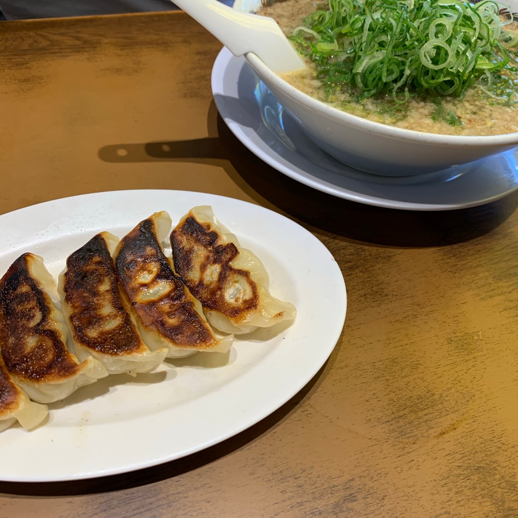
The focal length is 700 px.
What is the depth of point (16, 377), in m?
0.321
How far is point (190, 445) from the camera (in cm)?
30.7
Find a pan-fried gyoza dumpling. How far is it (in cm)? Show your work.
Location: (163, 293)
Endpoints: (131, 231), (191, 353)
Size in the image = √((191 − 131)² + (353 − 231)²) = 136 px
Real size ≈ 7.0 cm
Distance from the camera = focal length × real size / size in the image = 700 × 7.0 / 136 = 36.0 cm
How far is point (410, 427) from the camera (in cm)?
33.9
